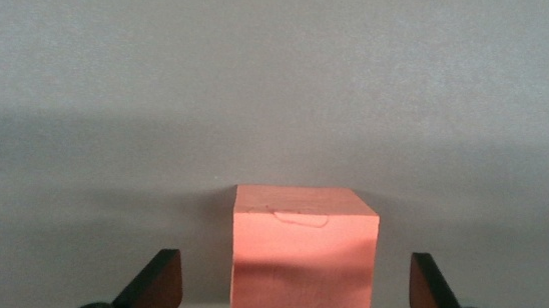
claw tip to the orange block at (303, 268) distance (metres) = 0.010
